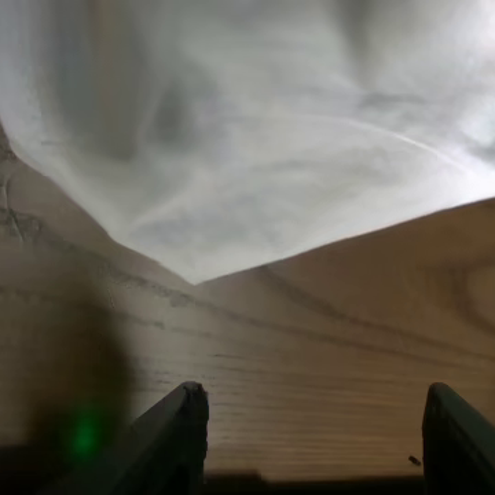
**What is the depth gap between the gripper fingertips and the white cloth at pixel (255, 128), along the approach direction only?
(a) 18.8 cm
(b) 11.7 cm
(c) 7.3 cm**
(c) 7.3 cm

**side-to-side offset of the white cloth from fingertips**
left 1.6 cm

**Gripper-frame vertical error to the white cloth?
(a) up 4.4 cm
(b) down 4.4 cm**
(a) up 4.4 cm

